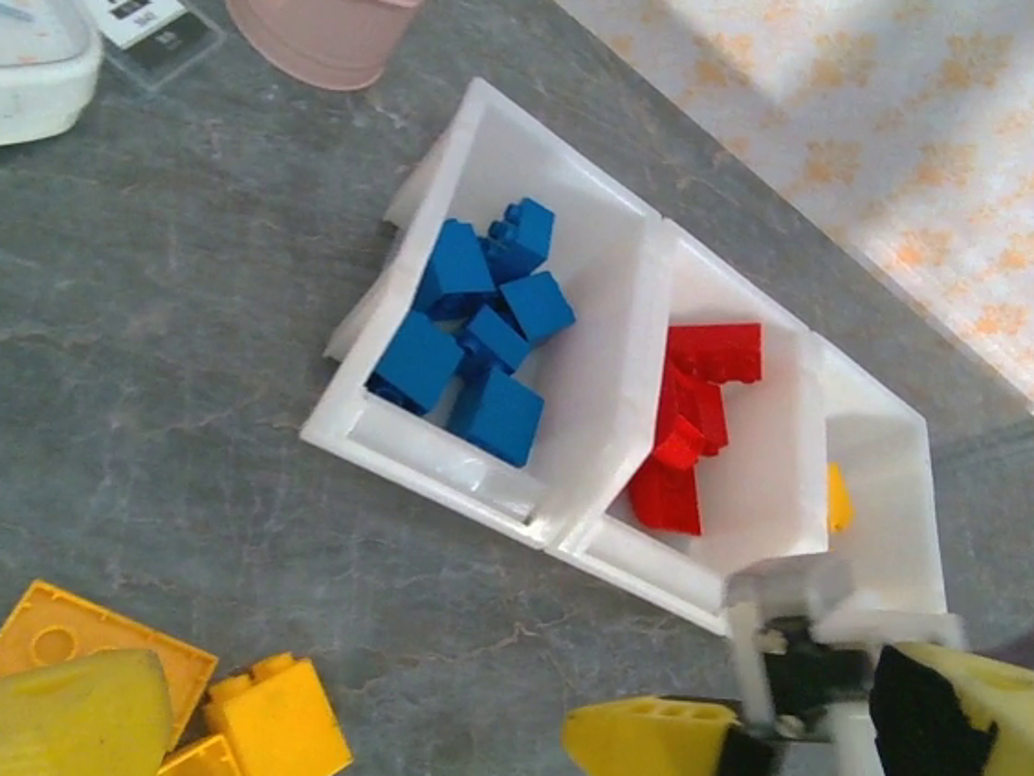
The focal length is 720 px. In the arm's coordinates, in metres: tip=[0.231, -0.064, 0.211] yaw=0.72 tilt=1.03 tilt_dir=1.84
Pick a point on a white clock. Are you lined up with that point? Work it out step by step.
White clock: pixel (15, 52)
Spot straight below the gripper: (172, 721)
Offset right in the image ≈ -0.101 m
Offset up in the image ≈ 0.222 m
Image right, in the arm's axes = (cos(yaw), sin(yaw)) = (cos(0.72), sin(0.72)) = (0.752, 0.659)
Image up, in the arm's axes = (-sin(yaw), cos(yaw)) = (-0.659, 0.752)
Move = offset right × image right + offset up × image up = -0.101 × (0.752, 0.659) + 0.222 × (-0.659, 0.752) = (-0.222, 0.100) m
Target = tip + move = (0.231, -0.064) + (-0.222, 0.100) = (0.009, 0.036) m
Length of the move = √((-0.222)² + 0.100²) = 0.243 m
Lined up (within 0.02 m)? 0.243 ≥ 0.02, so no
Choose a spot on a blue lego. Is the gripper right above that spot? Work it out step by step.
Blue lego: pixel (455, 285)
Spot straight below the gripper: (172, 721)
Offset right in the image ≈ 0.085 m
Offset up in the image ≈ 0.193 m
Image right, in the arm's axes = (cos(yaw), sin(yaw)) = (cos(0.72), sin(0.72)) = (0.752, 0.659)
Image up, in the arm's axes = (-sin(yaw), cos(yaw)) = (-0.659, 0.752)
Move = offset right × image right + offset up × image up = 0.085 × (0.752, 0.659) + 0.193 × (-0.659, 0.752) = (-0.063, 0.201) m
Target = tip + move = (0.231, -0.064) + (-0.063, 0.201) = (0.168, 0.137) m
Length of the move = √((-0.063)² + 0.201²) = 0.211 m
Lined up (within 0.02 m)? 0.211 ≥ 0.02, so no
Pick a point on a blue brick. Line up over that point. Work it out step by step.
Blue brick: pixel (538, 305)
Spot straight below the gripper: (172, 721)
Offset right in the image ≈ 0.134 m
Offset up in the image ≈ 0.198 m
Image right, in the arm's axes = (cos(yaw), sin(yaw)) = (cos(0.72), sin(0.72)) = (0.752, 0.659)
Image up, in the arm's axes = (-sin(yaw), cos(yaw)) = (-0.659, 0.752)
Move = offset right × image right + offset up × image up = 0.134 × (0.752, 0.659) + 0.198 × (-0.659, 0.752) = (-0.030, 0.237) m
Target = tip + move = (0.231, -0.064) + (-0.030, 0.237) = (0.201, 0.173) m
Length of the move = √((-0.030)² + 0.237²) = 0.239 m
Lined up before the move (within 0.02 m)? 0.239 ≥ 0.02, so no
